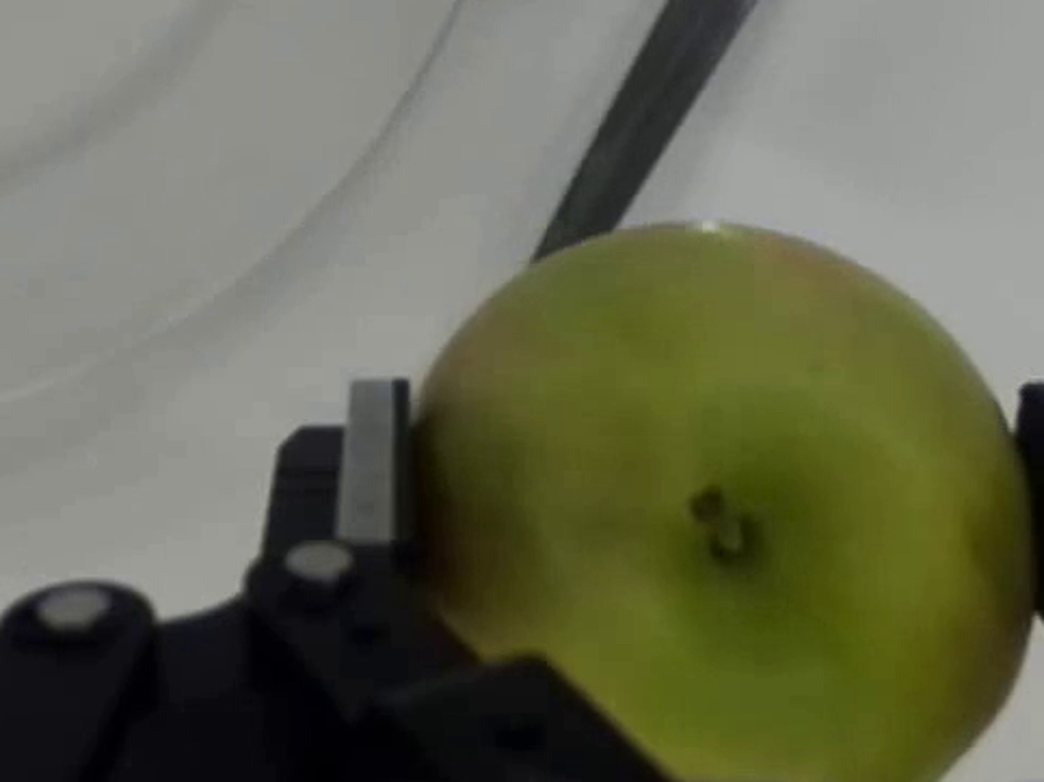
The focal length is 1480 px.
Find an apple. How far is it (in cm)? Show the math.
Position in the image: (716, 461)
Edge pixels: (461, 327), (1015, 676)
Apparent size = sqrt((1015 - 461)**2 + (676 - 327)**2) = 655 px
True size ~ 6.7 cm
Depth = focal length * true size / apparent size = 1480 * 6.7 / 655 = 15.1 cm
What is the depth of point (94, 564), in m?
0.287
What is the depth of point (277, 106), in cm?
26.0
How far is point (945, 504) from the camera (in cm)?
14.5
